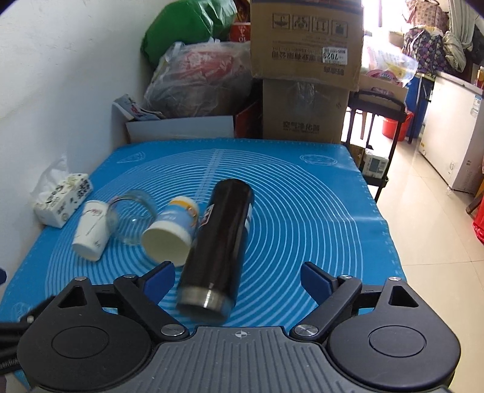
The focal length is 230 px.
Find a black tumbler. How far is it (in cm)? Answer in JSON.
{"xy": [209, 283], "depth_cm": 21.5}
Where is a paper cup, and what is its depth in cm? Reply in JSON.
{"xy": [91, 236], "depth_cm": 28.5}
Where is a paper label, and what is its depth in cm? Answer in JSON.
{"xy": [333, 55], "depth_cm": 38.9}
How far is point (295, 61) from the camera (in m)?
0.42
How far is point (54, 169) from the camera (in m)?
0.37
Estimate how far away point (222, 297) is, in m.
0.21
